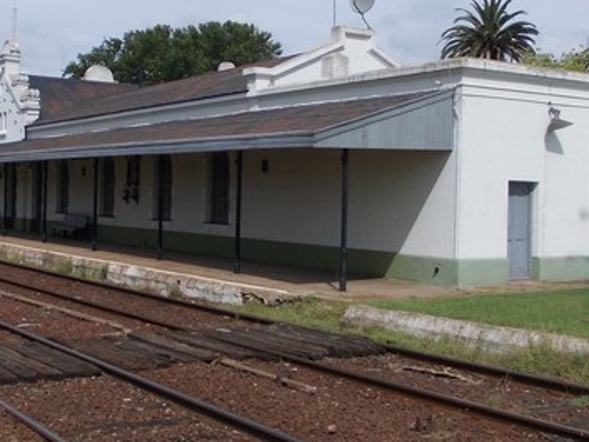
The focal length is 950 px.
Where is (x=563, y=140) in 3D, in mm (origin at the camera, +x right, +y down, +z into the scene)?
(5288, -1586, 19070)

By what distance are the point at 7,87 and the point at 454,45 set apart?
24865 millimetres

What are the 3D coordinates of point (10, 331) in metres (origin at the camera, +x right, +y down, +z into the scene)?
(-3.77, 1.46, 12.55)

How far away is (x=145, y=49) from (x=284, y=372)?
62.6m

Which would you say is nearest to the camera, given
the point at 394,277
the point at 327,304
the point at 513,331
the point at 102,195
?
the point at 513,331

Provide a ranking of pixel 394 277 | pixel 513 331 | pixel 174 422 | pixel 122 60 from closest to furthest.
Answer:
1. pixel 174 422
2. pixel 513 331
3. pixel 394 277
4. pixel 122 60

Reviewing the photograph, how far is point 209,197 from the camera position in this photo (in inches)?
964

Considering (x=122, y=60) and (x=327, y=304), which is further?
(x=122, y=60)

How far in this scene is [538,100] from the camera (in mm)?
18518

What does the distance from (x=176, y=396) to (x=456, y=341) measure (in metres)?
4.90

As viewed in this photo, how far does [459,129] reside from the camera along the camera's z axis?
17259 millimetres

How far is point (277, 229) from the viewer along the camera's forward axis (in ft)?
71.1

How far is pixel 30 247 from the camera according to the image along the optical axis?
26.4 m

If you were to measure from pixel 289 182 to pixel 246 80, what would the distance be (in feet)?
14.9

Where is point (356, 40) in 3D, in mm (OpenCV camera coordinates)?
(1779, -5215, 27573)

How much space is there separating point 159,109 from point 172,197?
3.26m

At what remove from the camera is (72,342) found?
1182cm

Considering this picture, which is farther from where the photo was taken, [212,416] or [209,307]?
[209,307]

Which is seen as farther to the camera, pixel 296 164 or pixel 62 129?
pixel 62 129

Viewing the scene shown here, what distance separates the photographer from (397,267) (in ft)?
60.6

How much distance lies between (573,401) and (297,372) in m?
2.86

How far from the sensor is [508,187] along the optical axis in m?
18.1

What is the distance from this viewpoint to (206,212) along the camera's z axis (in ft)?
80.3
